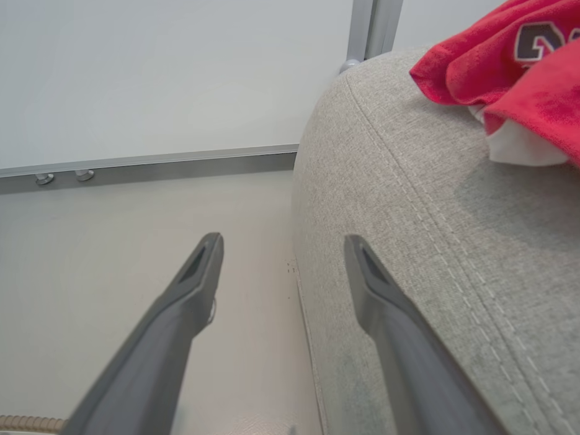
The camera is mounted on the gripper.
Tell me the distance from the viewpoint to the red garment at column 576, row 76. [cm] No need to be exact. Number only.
10
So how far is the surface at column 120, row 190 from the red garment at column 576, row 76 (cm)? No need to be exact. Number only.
78
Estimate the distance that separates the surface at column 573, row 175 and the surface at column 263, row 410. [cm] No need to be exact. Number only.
40
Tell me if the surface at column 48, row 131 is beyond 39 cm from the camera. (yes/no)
yes
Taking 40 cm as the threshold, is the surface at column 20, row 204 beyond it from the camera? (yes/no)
yes
